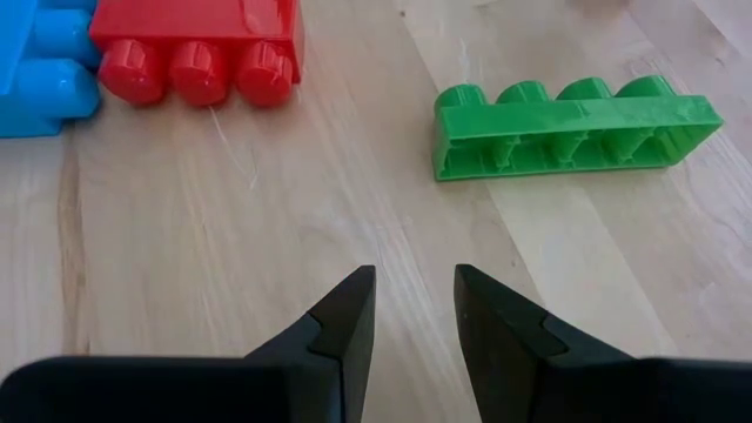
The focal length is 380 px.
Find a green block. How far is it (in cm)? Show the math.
Location: (591, 129)
Edge pixels: (438, 133), (719, 116)
Span in the image = √((719 − 438)² + (133 − 116)²) = 282 px
Physical span ≈ 12.8 cm
Distance from the camera = focal length × physical span ÷ span in the image = 380 × 12.8 ÷ 282 = 17.2 cm
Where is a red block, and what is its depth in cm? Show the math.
Location: (200, 46)
Edge pixels: (105, 53), (302, 53)
Span in the image = 302 − 105 = 197 px
Physical span ≈ 9.2 cm
Distance from the camera = focal length × physical span ÷ span in the image = 380 × 9.2 ÷ 197 = 17.7 cm
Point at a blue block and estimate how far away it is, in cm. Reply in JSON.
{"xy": [51, 54], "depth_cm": 18.0}
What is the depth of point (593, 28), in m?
0.233
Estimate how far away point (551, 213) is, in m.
0.184
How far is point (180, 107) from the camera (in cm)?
20.0
